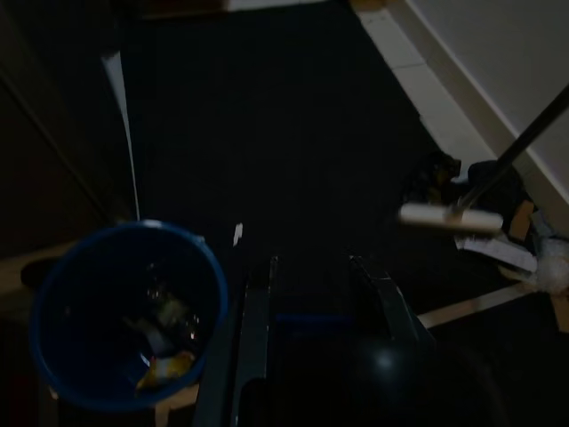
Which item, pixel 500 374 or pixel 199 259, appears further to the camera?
pixel 500 374

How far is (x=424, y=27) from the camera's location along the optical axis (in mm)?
1206

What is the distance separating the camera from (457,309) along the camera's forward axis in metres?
0.818

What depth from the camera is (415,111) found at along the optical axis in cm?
111.5

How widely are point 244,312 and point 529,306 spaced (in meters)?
0.951

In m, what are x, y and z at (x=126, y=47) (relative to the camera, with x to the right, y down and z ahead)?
(-0.519, -0.529, 1.148)

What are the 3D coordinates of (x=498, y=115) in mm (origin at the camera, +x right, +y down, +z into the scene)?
(596, -278, 1023)

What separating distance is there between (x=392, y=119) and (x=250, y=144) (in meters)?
0.438

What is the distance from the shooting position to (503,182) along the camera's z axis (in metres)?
0.902

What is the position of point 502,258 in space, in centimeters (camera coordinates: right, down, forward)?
(51.0, 10.8, 85.8)

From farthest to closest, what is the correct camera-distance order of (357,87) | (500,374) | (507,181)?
(357,87) > (507,181) > (500,374)

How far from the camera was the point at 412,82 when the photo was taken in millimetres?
1183

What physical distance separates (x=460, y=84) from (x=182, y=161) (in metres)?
0.871

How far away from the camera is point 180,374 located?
66.0 cm

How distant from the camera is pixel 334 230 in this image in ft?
2.934

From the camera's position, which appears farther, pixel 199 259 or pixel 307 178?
pixel 307 178

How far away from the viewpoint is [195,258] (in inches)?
24.27

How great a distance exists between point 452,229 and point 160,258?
545 millimetres

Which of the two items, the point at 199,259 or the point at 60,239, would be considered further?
the point at 60,239

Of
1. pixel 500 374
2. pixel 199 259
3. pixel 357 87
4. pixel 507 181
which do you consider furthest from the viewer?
pixel 357 87

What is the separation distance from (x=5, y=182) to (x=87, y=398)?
0.380m

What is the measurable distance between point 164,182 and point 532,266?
921 mm

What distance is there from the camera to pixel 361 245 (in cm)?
88.1
